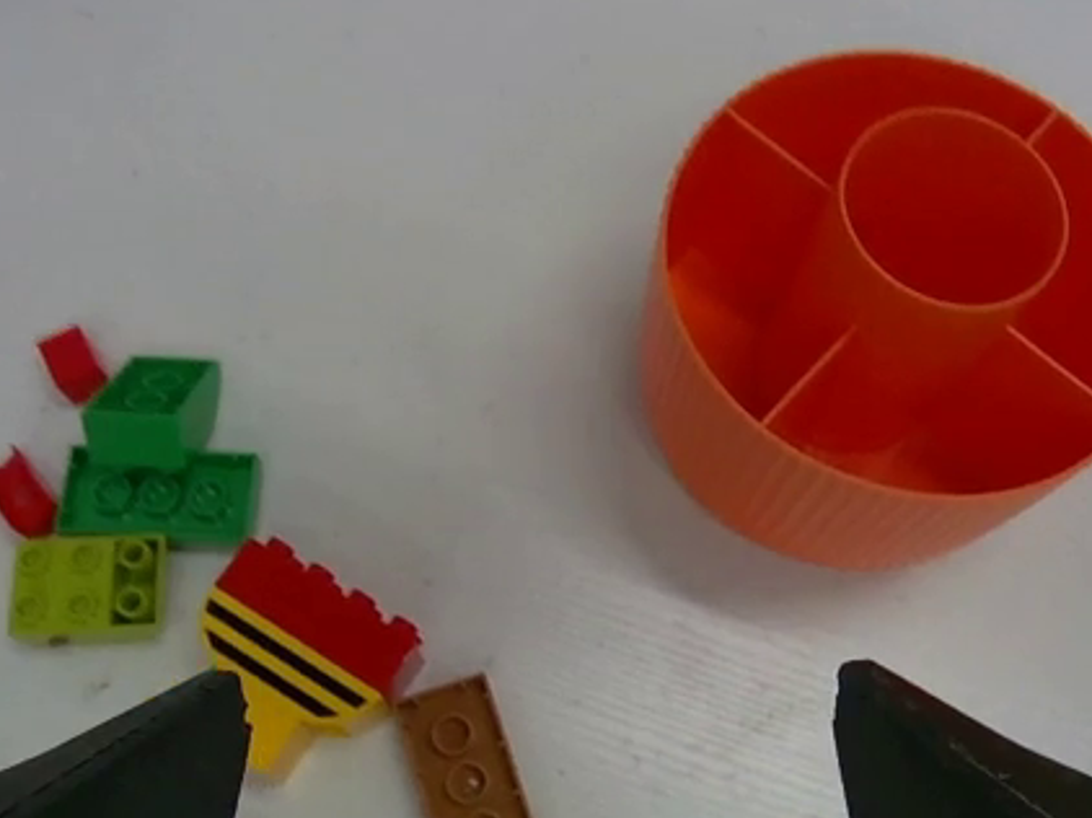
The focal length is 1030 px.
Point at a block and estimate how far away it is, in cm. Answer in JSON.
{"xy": [94, 588], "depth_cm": 32.4}
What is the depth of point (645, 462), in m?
0.37
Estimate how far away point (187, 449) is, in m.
0.34
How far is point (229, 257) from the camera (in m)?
0.38
